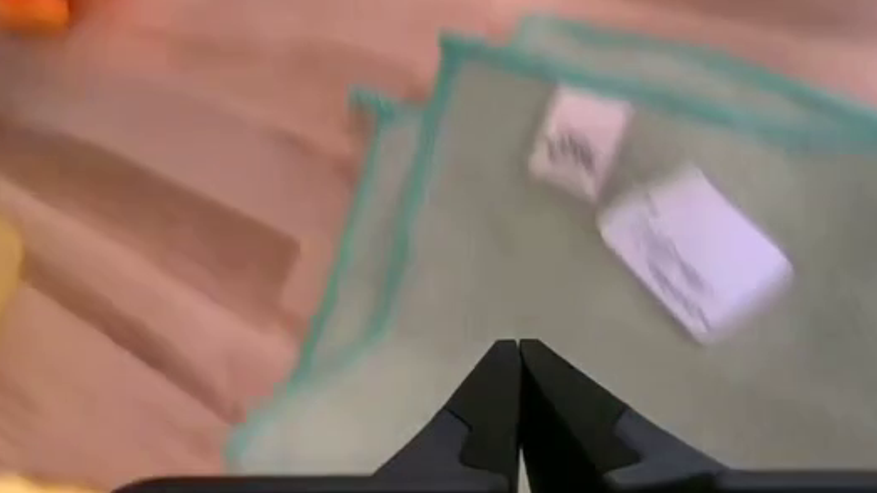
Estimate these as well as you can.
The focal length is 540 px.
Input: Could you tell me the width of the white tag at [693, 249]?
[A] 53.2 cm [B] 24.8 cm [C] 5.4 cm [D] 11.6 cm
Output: [C] 5.4 cm
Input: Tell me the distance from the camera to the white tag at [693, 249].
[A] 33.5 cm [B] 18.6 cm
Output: [B] 18.6 cm
